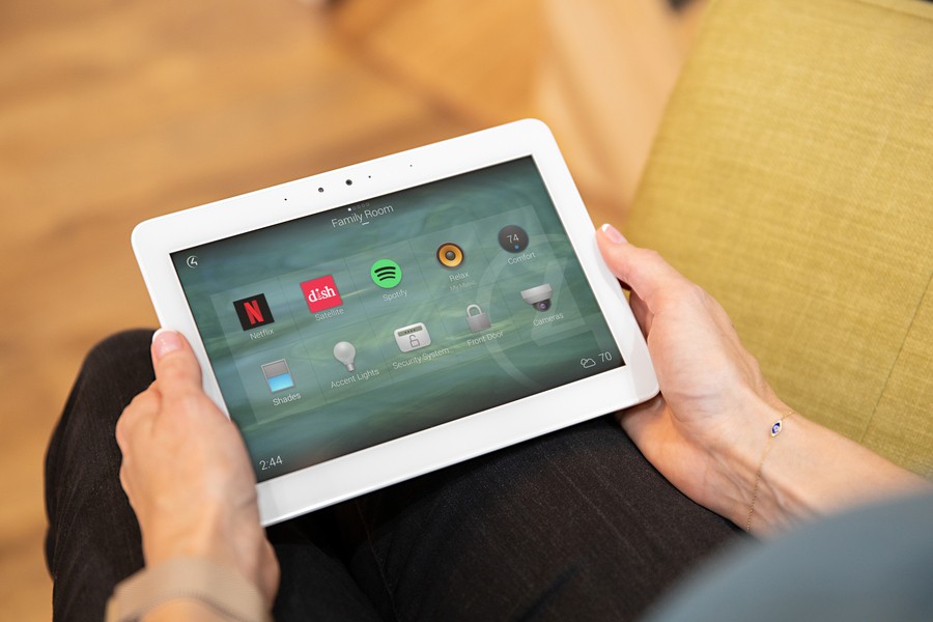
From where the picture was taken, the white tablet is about 26.2 in away.
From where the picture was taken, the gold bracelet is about 25.7 in away.
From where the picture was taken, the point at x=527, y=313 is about 26.6 in away.
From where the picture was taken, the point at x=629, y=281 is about 27.2 in away.
